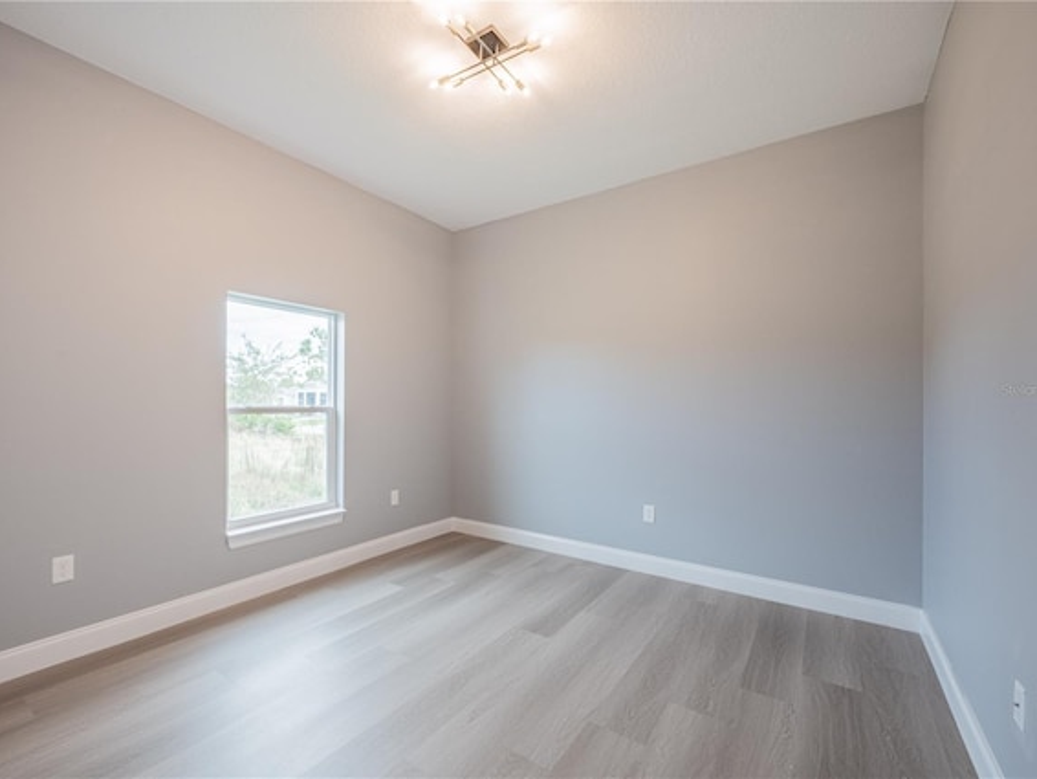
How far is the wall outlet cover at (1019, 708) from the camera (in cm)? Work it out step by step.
Endpoints: (1019, 680), (1019, 728)
Actual span ≈ 12.8 cm
Apparent span = 728 - 680 = 48 px
Focal length ≈ 480 px
Depth = focal length × actual span / apparent span = 480 × 12.8 / 48 = 128.0 cm
